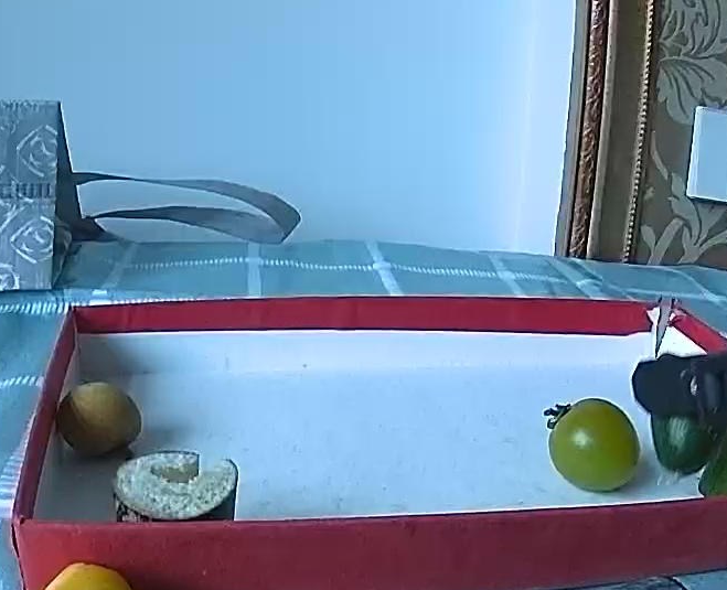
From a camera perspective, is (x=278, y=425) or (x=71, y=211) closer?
(x=278, y=425)

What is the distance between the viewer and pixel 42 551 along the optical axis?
0.645ft

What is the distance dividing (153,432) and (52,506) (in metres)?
0.068

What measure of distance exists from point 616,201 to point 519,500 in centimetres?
50.7

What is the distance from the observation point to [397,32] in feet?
2.483

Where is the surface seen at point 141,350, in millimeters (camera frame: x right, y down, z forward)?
(-102, 24, 373)

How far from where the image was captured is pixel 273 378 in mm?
371

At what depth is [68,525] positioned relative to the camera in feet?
0.644

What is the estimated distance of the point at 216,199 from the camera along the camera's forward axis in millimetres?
588

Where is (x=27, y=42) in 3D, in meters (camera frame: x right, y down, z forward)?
(-0.303, -0.249, 0.707)

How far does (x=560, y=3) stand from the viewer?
0.718 metres

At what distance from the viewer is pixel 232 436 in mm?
320

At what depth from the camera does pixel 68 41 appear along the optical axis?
71.4 cm

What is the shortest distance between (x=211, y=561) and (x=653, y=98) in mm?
657

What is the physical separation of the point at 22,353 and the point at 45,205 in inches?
4.90

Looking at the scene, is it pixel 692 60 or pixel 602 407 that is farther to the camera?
pixel 692 60

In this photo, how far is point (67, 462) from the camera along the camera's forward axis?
0.925 ft

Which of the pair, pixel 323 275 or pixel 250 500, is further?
pixel 323 275

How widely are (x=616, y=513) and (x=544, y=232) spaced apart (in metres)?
0.560

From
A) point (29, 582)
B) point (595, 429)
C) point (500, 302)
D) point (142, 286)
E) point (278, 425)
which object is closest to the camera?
point (29, 582)

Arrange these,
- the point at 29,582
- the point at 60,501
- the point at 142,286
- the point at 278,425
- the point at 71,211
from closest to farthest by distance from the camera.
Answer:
the point at 29,582 < the point at 60,501 < the point at 278,425 < the point at 142,286 < the point at 71,211

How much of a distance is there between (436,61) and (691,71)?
0.242m

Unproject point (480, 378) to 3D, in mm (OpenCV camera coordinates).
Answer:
(56, 39, 394)
